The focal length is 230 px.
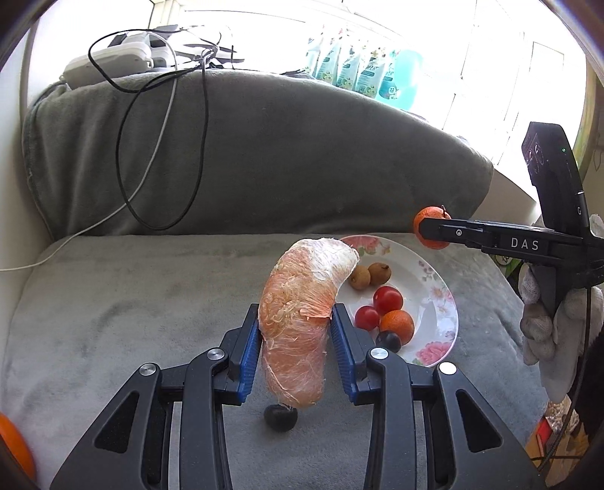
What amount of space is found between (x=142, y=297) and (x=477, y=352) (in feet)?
1.301

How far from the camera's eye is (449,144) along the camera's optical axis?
298 millimetres

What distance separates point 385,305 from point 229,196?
21.8 cm

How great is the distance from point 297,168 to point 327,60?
1.565 ft

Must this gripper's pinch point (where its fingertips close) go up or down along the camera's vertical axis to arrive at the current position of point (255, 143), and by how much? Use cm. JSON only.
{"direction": "up", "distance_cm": 15.3}

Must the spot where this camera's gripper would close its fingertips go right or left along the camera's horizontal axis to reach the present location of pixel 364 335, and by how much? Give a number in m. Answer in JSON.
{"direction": "right", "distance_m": 0.029}

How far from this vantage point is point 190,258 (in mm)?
239

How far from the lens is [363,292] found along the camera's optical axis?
0.254 meters

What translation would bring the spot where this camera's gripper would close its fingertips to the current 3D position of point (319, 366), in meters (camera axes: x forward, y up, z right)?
(-0.034, -0.018, 0.011)

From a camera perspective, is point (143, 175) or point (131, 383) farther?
point (143, 175)

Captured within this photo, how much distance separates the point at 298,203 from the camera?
0.308 meters

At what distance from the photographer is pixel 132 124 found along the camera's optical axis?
0.169 metres

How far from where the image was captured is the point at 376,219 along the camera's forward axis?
36.6cm

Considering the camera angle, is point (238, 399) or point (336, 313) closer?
point (238, 399)

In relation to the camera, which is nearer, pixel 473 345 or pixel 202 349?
pixel 202 349

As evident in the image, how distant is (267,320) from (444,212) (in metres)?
0.183

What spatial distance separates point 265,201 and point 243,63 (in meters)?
0.567

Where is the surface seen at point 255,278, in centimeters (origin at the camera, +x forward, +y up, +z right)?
(24.1, -2.9, -4.4)

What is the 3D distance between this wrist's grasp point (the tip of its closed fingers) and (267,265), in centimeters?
13.3

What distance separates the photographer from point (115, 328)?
15.5 centimetres

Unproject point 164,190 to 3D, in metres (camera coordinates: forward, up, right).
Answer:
(0.237, 0.072, -0.158)

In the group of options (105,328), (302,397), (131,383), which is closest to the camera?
(131,383)

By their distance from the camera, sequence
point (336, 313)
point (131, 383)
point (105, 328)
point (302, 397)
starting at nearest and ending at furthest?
point (131, 383)
point (302, 397)
point (336, 313)
point (105, 328)

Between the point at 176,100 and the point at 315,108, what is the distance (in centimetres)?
14.9

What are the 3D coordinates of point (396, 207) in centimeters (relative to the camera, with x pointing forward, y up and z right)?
(36.2, 7.3, 16.8)

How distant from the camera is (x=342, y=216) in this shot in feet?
1.125

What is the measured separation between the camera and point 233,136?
0.221m
